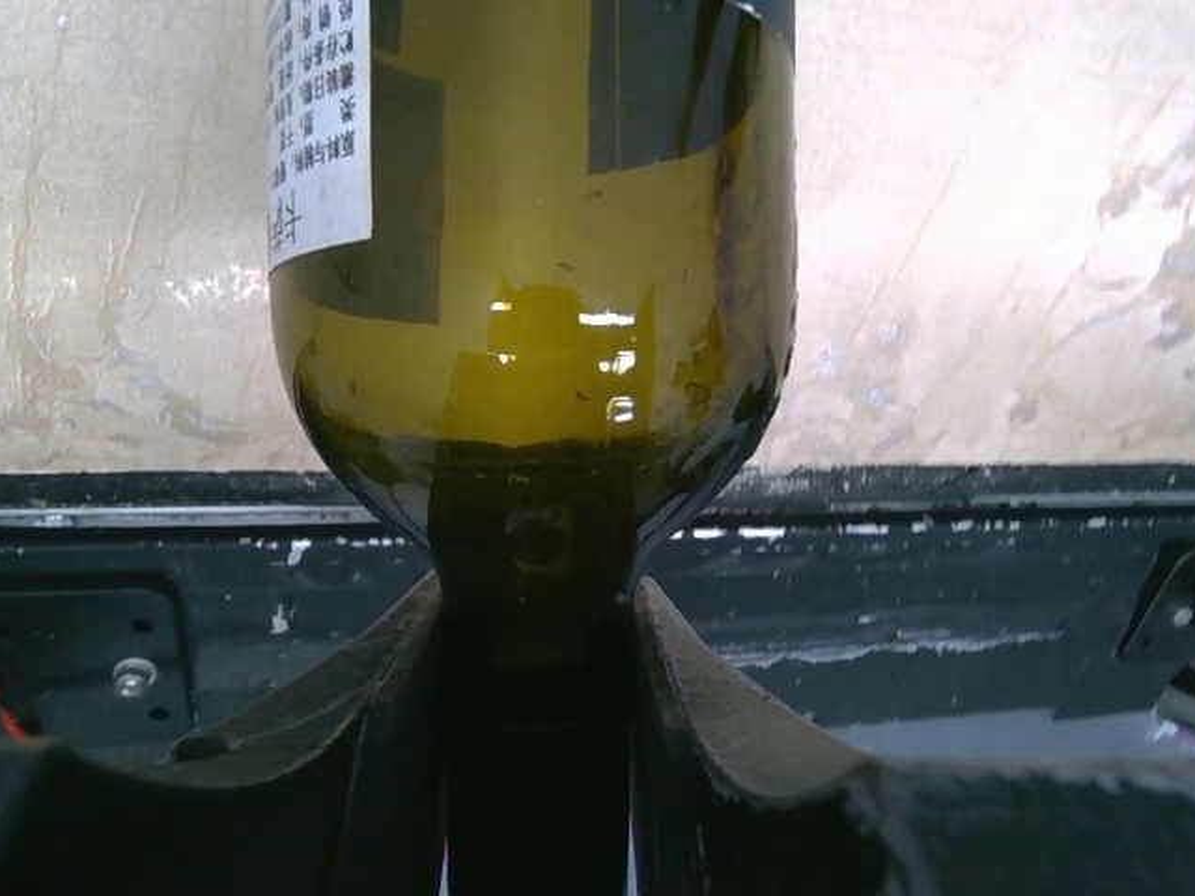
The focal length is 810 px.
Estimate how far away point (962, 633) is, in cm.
36.1
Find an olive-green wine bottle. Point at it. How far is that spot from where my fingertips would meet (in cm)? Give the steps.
Where the fingertips would meet: pixel (547, 585), depth: about 14.8 cm
Olive-green wine bottle: pixel (534, 210), depth: about 8.5 cm
Forward = object depth - fingertip depth = 8.5 - 14.8 = -6.3 cm
Right of the fingertips: about 0.2 cm
Down from the fingertips: about -5.0 cm
Distance = sqrt(forward^2 + right^2 + down^2) = sqrt((-6.3)^2 + 0.2^2 + (-5.0)^2) = 8.0 cm
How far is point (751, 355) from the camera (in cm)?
10.0
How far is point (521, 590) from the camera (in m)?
0.106
